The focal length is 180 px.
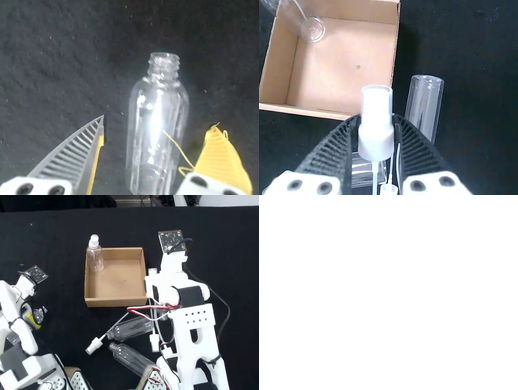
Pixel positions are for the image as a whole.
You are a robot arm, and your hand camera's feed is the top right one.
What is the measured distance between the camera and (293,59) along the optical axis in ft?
0.896

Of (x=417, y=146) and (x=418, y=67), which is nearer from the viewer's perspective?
(x=417, y=146)

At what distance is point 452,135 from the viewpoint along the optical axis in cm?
24.7

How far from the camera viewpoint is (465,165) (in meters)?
0.242

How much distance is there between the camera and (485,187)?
0.238 m

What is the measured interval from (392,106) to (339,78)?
0.289 feet

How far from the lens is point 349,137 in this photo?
106mm

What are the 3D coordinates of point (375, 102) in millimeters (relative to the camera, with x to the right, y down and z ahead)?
(-7, 4, 116)

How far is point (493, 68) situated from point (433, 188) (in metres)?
0.233

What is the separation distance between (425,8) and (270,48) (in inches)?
8.65

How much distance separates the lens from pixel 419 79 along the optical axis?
24.4 cm

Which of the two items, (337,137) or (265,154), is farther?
(265,154)

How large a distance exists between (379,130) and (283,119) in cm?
20.7

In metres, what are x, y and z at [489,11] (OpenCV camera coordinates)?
(0.149, -0.120, 0.265)

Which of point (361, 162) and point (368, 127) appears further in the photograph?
point (361, 162)

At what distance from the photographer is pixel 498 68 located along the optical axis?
0.254 meters

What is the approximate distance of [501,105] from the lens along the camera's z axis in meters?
0.248

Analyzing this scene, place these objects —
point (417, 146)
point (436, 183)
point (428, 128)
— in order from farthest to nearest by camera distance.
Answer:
point (428, 128) → point (417, 146) → point (436, 183)

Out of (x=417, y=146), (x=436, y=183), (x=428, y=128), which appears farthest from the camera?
(x=428, y=128)

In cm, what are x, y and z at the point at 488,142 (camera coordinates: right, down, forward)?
(13.5, 6.2, 24.3)

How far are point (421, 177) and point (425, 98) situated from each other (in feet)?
0.552

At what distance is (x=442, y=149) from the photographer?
24.6 centimetres

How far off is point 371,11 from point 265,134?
0.227 meters
